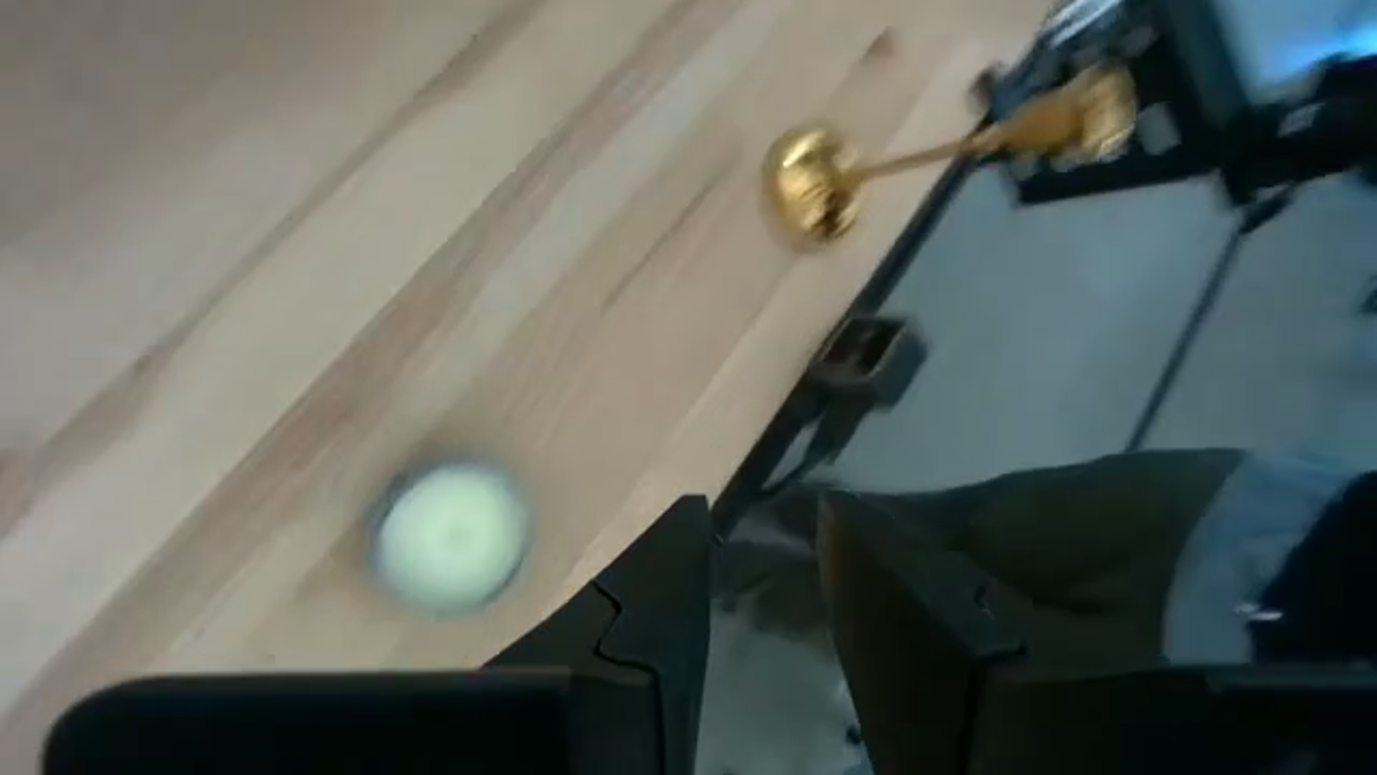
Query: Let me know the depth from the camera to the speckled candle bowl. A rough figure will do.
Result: 27cm.
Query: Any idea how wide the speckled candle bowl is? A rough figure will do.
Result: 6cm.
